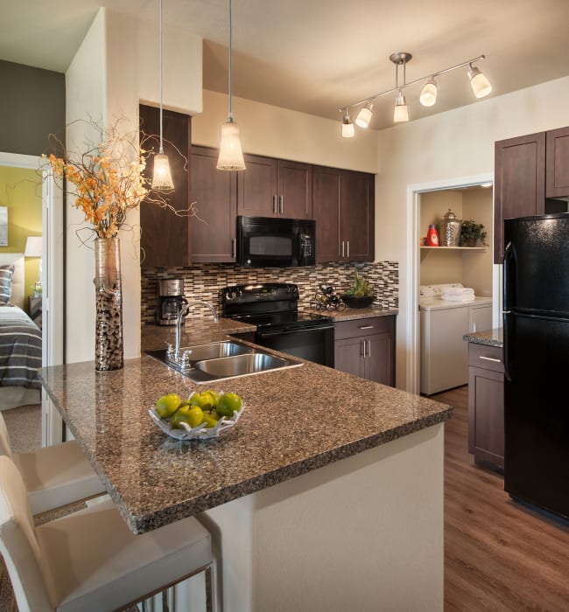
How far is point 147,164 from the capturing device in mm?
2561

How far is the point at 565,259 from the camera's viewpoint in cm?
225

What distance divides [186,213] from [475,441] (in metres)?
2.38

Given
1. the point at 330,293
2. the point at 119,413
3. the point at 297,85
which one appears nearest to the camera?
the point at 119,413

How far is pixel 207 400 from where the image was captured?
4.25 feet

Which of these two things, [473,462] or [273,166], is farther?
[273,166]

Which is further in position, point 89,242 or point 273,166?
point 273,166

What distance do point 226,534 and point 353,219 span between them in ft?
11.7

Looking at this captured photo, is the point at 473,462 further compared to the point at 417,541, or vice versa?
the point at 473,462

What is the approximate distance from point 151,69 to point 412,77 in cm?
175

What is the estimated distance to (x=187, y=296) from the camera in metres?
3.67

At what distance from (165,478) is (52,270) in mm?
2354

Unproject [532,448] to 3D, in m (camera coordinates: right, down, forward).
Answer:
(1.31, 0.75, 2.45)

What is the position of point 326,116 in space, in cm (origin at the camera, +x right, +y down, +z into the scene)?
(37, -166, 407)

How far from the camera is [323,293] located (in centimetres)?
451

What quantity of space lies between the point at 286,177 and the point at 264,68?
1.03 meters

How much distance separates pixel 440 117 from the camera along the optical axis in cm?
396

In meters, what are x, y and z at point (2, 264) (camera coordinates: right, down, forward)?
(-3.91, -0.58, 6.42)

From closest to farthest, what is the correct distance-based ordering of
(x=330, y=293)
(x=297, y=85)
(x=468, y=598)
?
(x=468, y=598) < (x=297, y=85) < (x=330, y=293)

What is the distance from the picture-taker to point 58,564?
1179 millimetres

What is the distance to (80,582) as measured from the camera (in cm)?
112

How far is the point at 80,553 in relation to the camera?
122 centimetres

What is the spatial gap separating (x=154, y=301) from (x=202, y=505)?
268cm
